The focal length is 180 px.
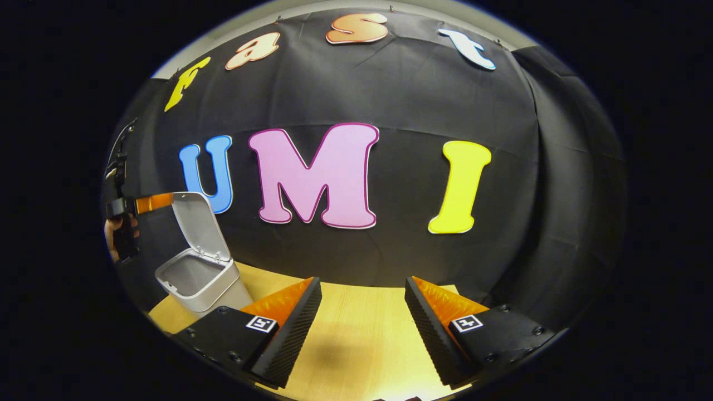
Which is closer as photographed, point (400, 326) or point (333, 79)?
point (333, 79)

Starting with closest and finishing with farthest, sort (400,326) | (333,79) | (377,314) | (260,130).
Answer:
(333,79)
(260,130)
(400,326)
(377,314)

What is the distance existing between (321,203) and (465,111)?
1.622 ft

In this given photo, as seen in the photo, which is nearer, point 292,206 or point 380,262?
point 292,206

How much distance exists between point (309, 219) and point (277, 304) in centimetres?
41.5

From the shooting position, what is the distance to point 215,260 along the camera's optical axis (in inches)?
12.69

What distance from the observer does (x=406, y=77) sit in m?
0.328

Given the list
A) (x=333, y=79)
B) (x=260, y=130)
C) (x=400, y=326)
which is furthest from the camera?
(x=400, y=326)

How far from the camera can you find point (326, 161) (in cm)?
41.9

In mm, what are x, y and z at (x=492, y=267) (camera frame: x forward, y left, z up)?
(534, -552, -288)

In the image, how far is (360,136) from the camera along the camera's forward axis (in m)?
0.392

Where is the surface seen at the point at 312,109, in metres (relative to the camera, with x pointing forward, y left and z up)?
(0.373, 0.114, 0.271)

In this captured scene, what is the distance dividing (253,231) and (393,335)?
2.013ft

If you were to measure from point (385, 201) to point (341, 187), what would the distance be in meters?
0.121

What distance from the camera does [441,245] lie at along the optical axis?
1.671 ft

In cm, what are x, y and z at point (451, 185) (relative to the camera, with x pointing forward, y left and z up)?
(42.6, -24.9, 6.2)

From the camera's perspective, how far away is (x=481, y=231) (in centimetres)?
47.7

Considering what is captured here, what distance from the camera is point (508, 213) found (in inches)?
17.41

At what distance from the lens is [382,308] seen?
524 millimetres

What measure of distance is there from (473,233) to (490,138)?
13.35 inches

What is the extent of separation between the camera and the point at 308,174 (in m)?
0.436

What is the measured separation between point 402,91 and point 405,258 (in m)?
0.557

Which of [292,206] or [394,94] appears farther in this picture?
[292,206]
